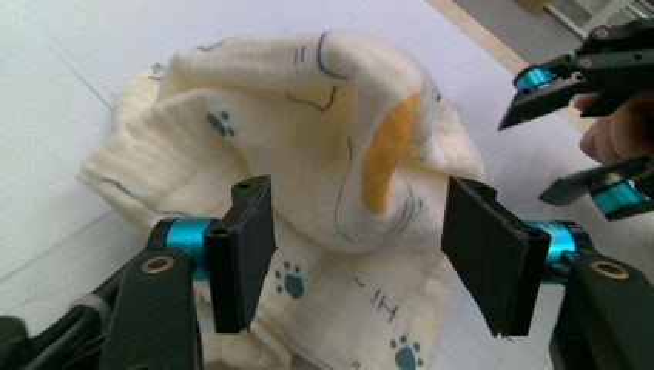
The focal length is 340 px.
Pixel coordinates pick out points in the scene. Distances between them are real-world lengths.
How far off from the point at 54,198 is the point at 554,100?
24.0 cm

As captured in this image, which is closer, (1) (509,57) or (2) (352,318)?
(2) (352,318)

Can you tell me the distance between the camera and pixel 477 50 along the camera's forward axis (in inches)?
13.61

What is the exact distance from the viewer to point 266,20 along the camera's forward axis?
240 millimetres

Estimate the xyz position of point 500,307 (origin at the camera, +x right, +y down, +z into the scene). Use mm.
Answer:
(38, 27, 72)

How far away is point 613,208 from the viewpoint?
0.504 feet

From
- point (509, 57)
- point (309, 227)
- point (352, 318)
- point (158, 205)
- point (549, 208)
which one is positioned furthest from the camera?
point (509, 57)

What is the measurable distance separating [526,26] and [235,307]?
110.72 inches

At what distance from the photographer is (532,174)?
0.880 ft

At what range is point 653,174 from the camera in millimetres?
152

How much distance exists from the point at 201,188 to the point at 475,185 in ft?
0.30

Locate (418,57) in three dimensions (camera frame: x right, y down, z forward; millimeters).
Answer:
(80, -112, 293)

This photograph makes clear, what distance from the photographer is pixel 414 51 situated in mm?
297

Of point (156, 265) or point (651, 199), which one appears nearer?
point (156, 265)

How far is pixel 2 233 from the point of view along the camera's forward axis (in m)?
0.12

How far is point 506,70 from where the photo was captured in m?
0.35

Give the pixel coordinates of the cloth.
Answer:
(324, 154)

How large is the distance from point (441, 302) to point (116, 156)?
16.1 cm
